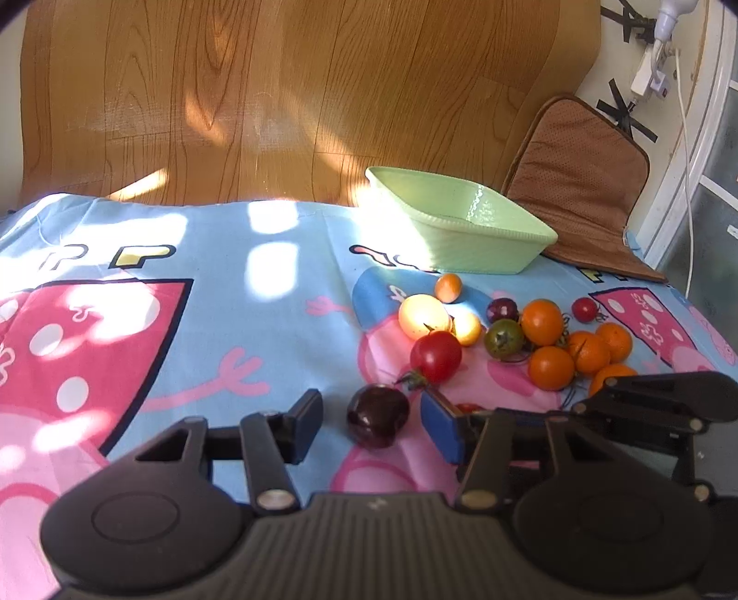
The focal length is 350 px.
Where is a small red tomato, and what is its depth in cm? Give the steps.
Location: (437, 353)
Opposite edges: (417, 340), (456, 370)
Size in pixels = sqrt((456 - 417)**2 + (370 - 340)**2) = 49 px
Physical size ~ 2.8 cm
Depth = focal length * physical size / size in pixels = 350 * 2.8 / 49 = 20.0 cm
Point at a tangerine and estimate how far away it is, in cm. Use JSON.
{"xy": [542, 319], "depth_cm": 20.6}
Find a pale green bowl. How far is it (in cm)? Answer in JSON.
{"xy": [470, 228], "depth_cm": 26.0}
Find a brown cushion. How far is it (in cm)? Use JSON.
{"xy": [577, 171], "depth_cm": 46.3}
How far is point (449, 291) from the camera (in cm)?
25.4
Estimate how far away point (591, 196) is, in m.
0.51
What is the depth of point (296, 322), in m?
0.21
